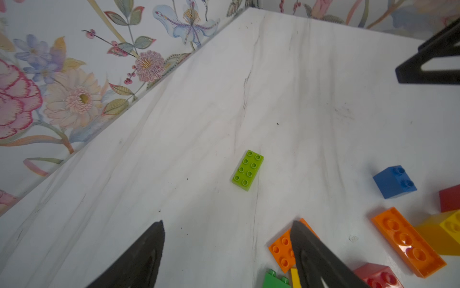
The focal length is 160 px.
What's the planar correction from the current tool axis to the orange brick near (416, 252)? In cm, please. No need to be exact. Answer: right: 22 centimeters, down: 11 centimeters
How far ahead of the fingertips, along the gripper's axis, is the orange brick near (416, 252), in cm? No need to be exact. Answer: 5 centimeters
